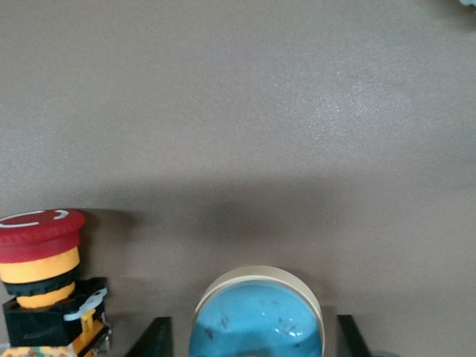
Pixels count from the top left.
(1) Distance and direction, both horizontal and vertical, from the gripper's aim to the red button?
Solution: Left 8.3 centimetres; up 5.2 centimetres
(2) How far back from the lens is the red button?
Solution: 12.8 centimetres
